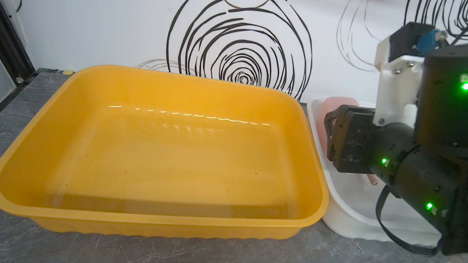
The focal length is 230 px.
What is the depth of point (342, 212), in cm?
28.0
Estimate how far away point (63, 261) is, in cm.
24.6
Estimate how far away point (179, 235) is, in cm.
26.5
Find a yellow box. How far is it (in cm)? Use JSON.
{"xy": [148, 153], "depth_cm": 35.1}
